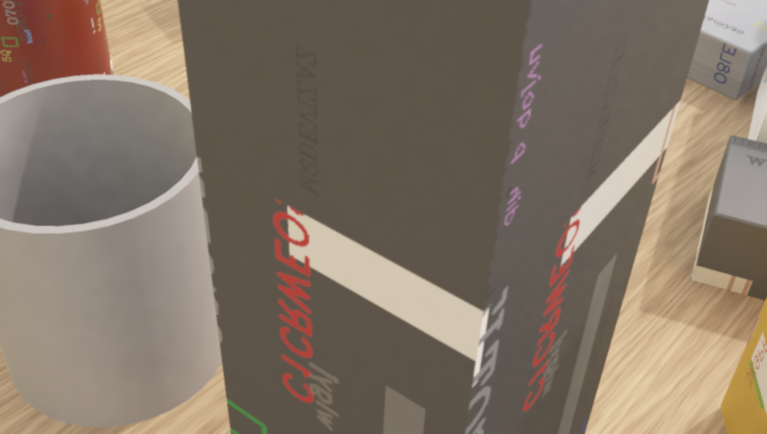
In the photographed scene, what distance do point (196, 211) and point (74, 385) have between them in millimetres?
73

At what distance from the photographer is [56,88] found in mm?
321

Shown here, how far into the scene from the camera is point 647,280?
385 millimetres

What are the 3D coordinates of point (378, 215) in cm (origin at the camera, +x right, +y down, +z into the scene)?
(-0.1, 0.0, 16.0)

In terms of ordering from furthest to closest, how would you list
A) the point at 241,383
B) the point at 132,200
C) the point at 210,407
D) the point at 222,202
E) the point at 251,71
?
the point at 132,200, the point at 210,407, the point at 241,383, the point at 222,202, the point at 251,71

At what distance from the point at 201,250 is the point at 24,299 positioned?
0.054 m

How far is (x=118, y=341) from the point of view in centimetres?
29.7

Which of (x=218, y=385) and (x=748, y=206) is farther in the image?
(x=748, y=206)

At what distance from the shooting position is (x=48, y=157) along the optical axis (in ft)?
1.098

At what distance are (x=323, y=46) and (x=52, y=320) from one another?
0.584 feet

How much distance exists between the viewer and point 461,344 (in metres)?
0.164

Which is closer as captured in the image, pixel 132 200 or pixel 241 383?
pixel 241 383

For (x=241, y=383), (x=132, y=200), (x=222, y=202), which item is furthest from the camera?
(x=132, y=200)

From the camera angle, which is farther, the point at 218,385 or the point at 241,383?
the point at 218,385

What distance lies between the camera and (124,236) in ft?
0.894

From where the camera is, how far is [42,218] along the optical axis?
347mm

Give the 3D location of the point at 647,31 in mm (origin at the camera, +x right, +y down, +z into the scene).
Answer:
(46, -32, 164)

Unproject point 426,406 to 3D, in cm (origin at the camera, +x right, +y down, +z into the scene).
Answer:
(0.8, 3.6, 18.1)

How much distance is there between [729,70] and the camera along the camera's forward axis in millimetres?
479

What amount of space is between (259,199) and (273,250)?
1.2 cm

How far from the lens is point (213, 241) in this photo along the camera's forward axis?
19.8 cm

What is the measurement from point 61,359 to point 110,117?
0.284 ft

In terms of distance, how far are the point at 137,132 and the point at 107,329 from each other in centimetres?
7.8
